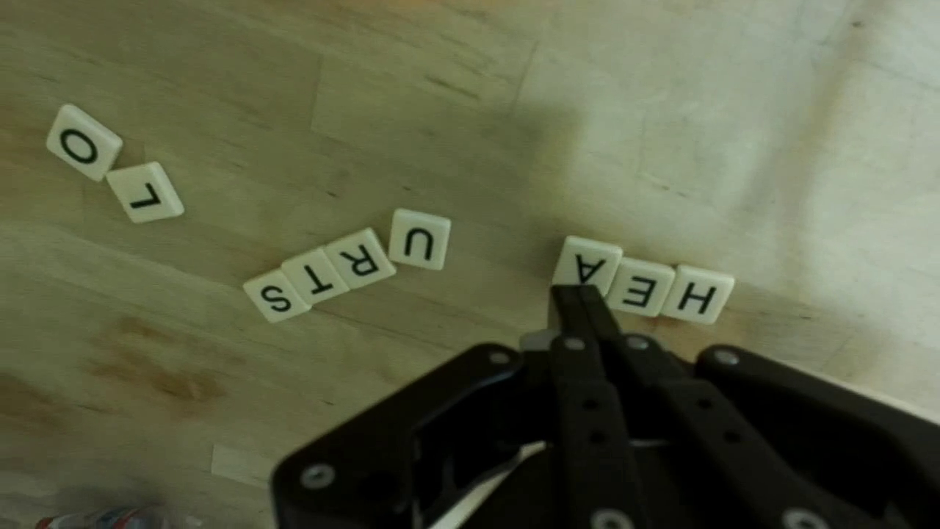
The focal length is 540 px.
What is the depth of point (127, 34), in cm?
15.5
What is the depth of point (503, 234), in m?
0.177
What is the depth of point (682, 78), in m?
0.146
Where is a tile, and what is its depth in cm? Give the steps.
Position in the image: (590, 257)
Edge pixels: (558, 258), (616, 272)
Apparent size = sqrt((616 - 558)^2 + (272 - 258)^2) = 60 px
True size: about 2.0 cm
Depth = focal length * true size / apparent size = 540 * 2.0 / 60 = 18.0 cm
